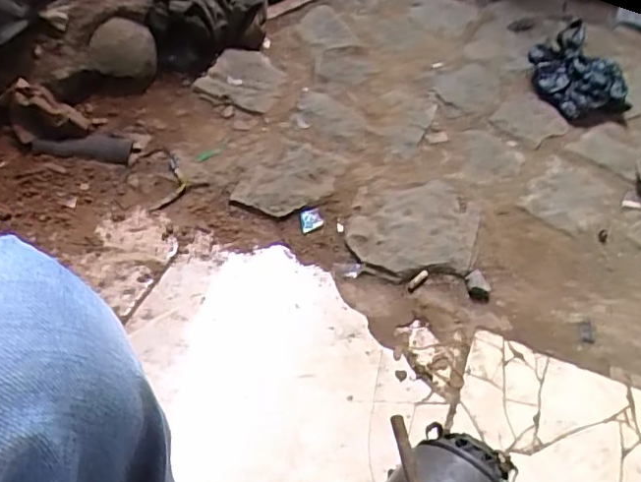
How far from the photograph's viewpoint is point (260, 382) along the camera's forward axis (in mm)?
650

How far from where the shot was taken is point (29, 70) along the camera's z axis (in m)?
0.775

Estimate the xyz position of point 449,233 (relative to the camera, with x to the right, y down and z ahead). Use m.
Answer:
(0.175, -0.010, 0.779)

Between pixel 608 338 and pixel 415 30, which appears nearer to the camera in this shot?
pixel 608 338

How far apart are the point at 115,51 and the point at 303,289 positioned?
1.383 ft

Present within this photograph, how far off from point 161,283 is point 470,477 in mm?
418

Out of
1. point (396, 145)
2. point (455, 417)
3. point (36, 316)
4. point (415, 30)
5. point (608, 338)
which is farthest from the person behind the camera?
point (415, 30)

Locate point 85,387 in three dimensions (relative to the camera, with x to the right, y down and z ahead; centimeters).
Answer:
(-8.1, 5.0, 19.2)

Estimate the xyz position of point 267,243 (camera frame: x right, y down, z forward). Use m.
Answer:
(-0.071, 0.003, 0.768)

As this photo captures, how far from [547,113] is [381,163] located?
300 millimetres

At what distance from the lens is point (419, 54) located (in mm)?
935

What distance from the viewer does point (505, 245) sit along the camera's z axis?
0.803 m

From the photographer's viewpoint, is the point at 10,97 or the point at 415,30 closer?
the point at 10,97

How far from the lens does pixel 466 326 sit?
72.5 centimetres

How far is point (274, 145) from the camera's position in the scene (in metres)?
0.833

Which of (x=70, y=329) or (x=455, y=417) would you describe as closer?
(x=70, y=329)

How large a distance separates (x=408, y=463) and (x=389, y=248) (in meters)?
0.318

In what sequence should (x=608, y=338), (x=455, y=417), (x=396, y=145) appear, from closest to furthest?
(x=455, y=417)
(x=608, y=338)
(x=396, y=145)

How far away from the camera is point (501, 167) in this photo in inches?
33.85

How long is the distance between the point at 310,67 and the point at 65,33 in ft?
1.143

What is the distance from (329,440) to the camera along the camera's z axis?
615 mm

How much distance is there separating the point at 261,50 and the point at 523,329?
1.836 feet

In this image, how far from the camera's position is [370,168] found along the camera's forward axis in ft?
2.728
